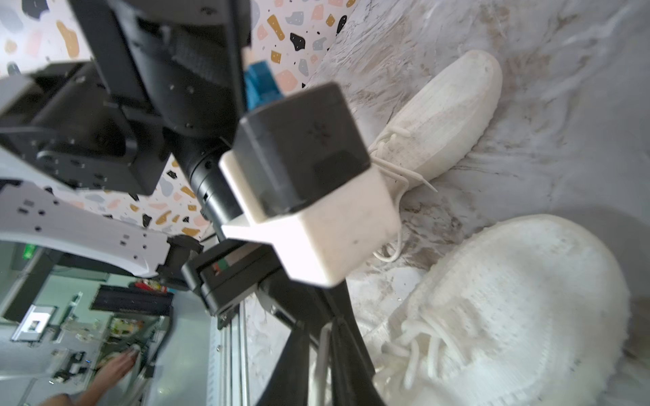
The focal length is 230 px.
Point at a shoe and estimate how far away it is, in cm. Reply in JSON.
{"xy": [436, 127], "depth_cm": 20.2}
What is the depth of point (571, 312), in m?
0.114
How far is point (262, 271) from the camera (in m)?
0.111
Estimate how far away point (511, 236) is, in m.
0.140
